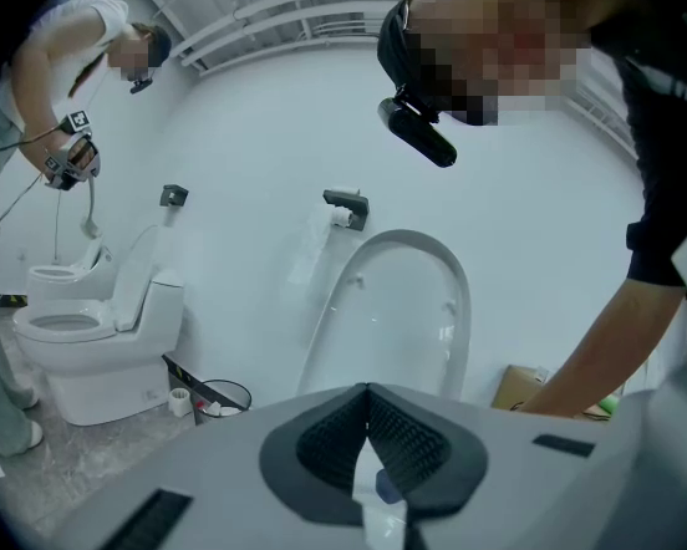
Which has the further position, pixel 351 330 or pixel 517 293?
pixel 517 293

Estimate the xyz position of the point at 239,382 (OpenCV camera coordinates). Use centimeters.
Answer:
(-48.9, 48.4, 73.5)

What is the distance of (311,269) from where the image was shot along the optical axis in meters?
0.57

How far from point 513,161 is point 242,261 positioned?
134.8cm

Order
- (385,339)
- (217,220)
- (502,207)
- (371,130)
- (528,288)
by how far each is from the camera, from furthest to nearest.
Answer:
(217,220), (371,130), (502,207), (528,288), (385,339)

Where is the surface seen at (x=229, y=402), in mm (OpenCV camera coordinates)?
(-557, 591, 714)

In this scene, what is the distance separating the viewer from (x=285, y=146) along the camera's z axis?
0.83 metres

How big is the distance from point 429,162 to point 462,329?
0.69 metres

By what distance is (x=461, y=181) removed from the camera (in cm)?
66.0

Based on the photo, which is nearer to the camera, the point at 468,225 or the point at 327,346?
the point at 327,346

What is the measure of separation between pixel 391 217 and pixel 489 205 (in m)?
0.42

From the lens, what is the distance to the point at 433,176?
2.244 feet

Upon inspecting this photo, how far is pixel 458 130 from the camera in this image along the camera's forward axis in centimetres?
68.3

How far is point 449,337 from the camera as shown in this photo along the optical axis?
405 millimetres

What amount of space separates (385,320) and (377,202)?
1.596 ft

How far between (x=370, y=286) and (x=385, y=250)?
0.344 feet

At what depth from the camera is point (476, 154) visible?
2.155ft

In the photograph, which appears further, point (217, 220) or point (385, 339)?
point (217, 220)

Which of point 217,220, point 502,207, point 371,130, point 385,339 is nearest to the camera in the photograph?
point 385,339

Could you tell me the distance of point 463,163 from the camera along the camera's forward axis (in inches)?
26.16

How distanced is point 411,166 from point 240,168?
0.84 metres

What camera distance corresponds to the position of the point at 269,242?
77.8 centimetres

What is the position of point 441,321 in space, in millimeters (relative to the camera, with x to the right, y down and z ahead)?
(243, 115, 421)
